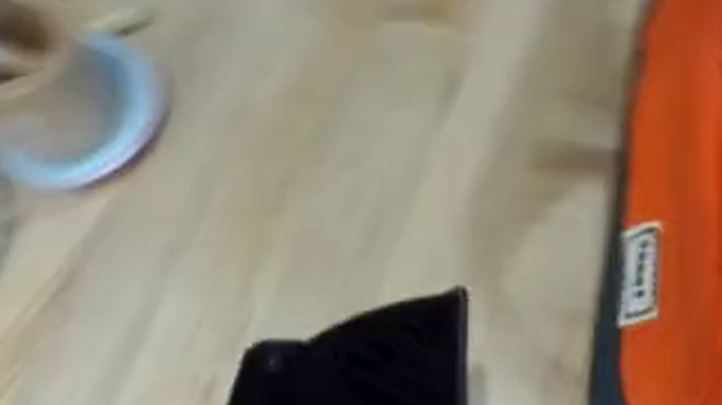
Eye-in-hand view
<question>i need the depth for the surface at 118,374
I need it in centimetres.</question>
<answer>36.6 cm</answer>
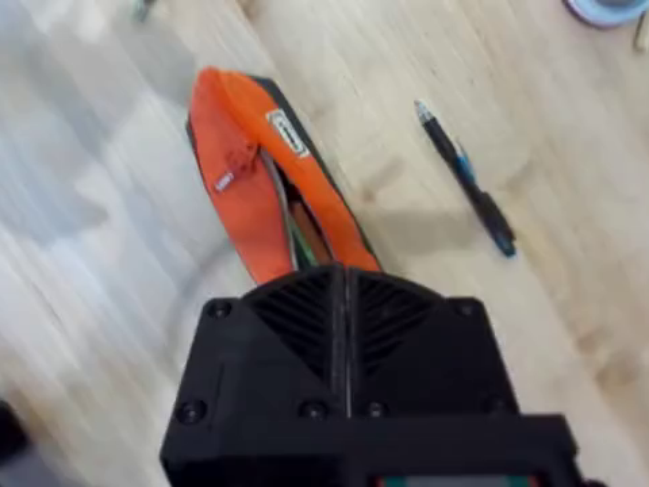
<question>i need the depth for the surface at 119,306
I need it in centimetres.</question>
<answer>39.1 cm</answer>
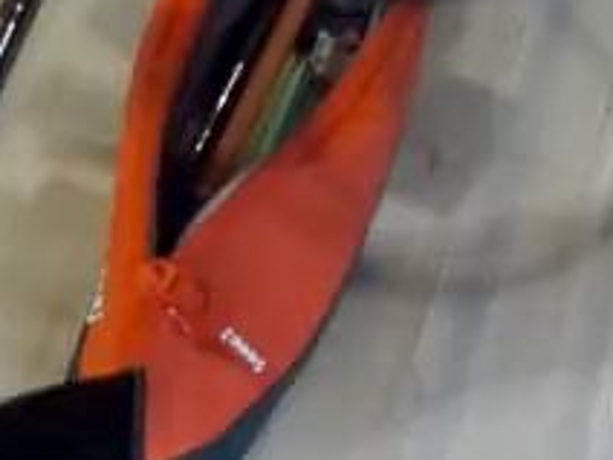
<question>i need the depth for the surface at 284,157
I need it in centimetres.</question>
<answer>36.3 cm</answer>
